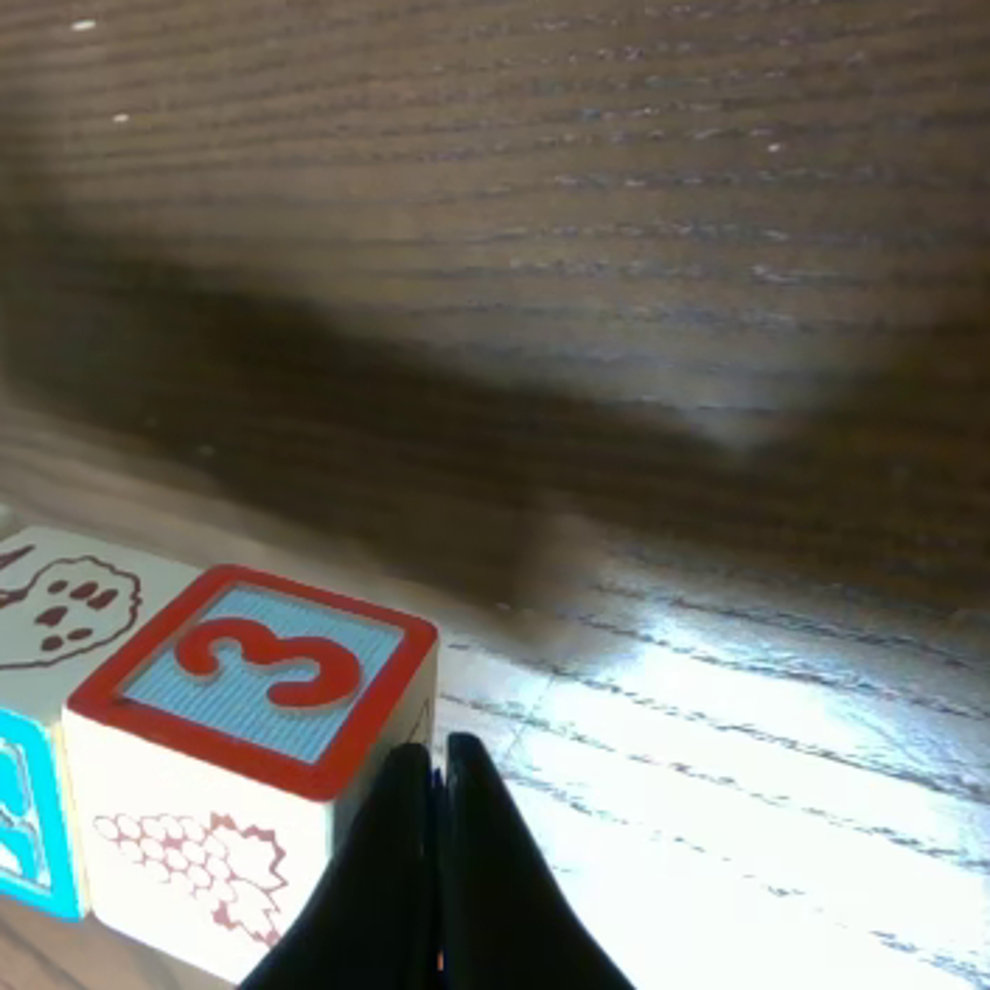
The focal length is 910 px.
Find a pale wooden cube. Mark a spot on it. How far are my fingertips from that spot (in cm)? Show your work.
Where the fingertips would meet: at (410, 815), depth ≈ 9.5 cm
Pale wooden cube: at (236, 722), depth ≈ 8.9 cm
Forward = object depth − fingertip depth = 8.9 − 9.5 = -0.6 cm
Right of the fingertips ≈ -1.7 cm
Down from the fingertips ≈ -1.1 cm
Total distance = √(forward² + right² + down²) = √((-0.6)² + (-1.7)² + (-1.1)²) = 2.1 cm
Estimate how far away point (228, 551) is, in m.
0.158
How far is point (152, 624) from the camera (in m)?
0.105
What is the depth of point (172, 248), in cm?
15.3
